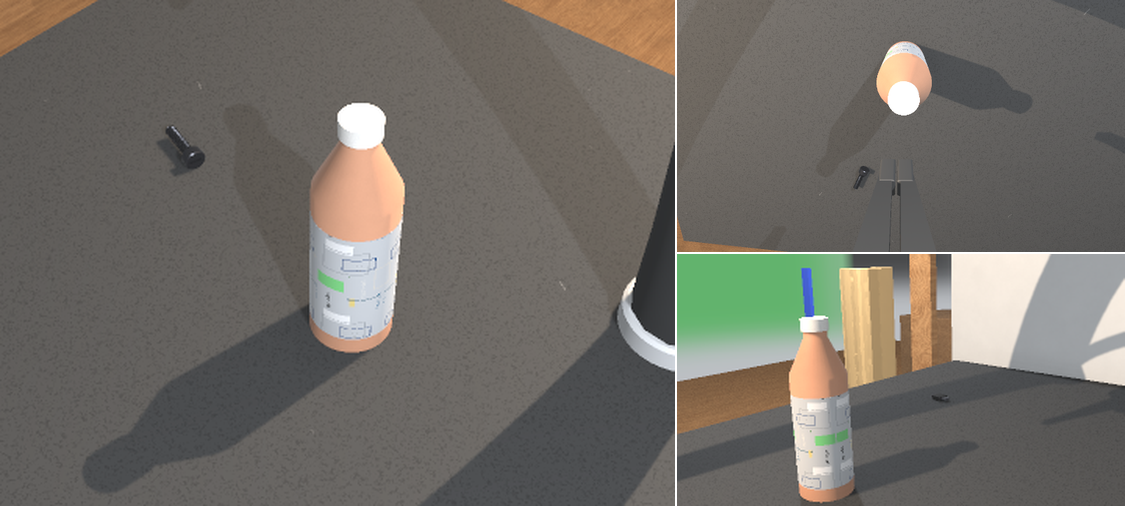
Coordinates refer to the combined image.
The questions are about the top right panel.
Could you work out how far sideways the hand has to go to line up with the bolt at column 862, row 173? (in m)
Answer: 0.068 left
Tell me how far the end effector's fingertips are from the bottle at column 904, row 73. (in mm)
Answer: 144
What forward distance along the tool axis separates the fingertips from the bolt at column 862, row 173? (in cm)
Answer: 28.1
